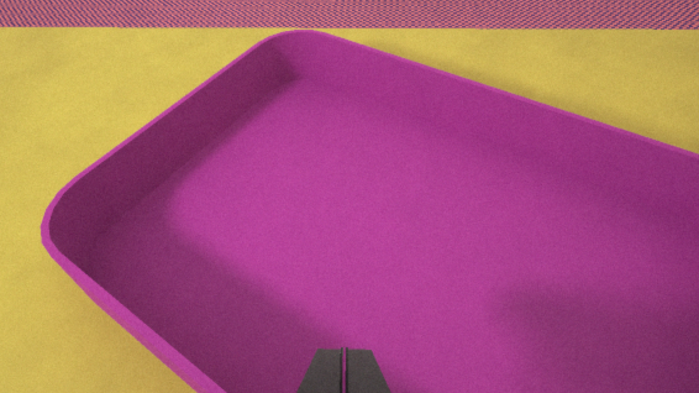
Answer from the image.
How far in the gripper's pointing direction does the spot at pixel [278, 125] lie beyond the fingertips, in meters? ~0.183 meters.
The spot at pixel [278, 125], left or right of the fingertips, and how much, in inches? 1.8 inches to the left.
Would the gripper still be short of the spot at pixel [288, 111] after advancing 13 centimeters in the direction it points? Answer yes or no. Yes.
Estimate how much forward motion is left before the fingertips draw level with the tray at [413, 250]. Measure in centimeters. ~10.1 centimeters.
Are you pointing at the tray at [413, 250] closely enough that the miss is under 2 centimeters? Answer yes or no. No.
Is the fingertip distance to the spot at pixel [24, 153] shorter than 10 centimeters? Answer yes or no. No.
